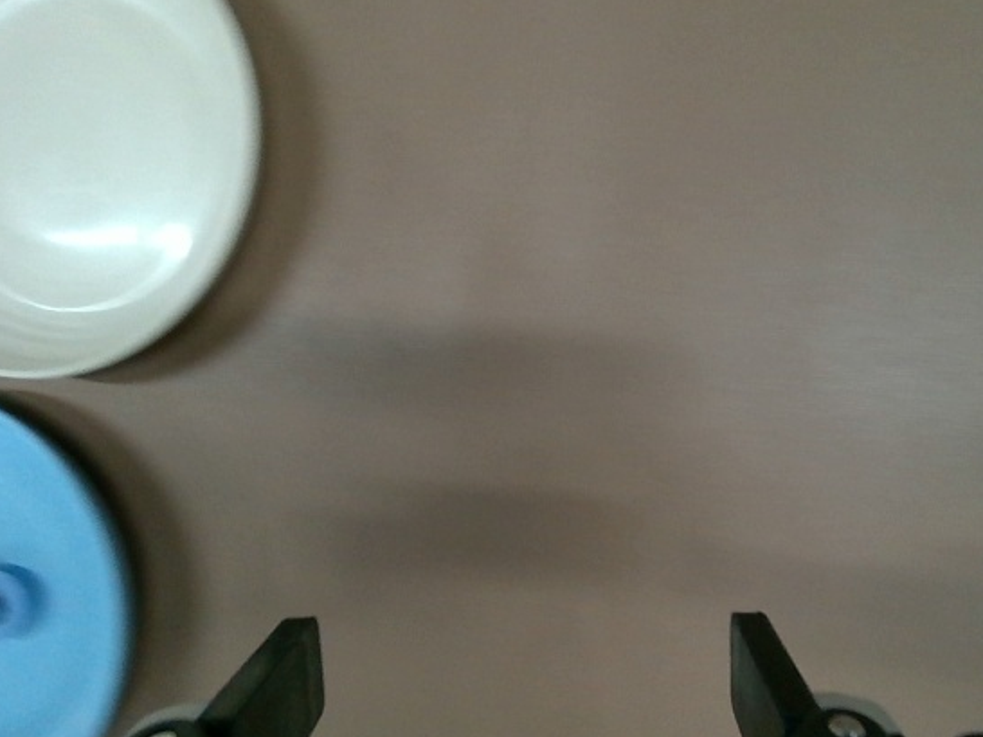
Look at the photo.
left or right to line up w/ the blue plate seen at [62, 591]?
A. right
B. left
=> B
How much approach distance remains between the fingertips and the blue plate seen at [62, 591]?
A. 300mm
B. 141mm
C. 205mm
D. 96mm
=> B
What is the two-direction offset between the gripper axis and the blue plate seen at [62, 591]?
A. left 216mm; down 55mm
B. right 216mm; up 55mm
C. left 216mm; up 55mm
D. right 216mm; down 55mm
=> A
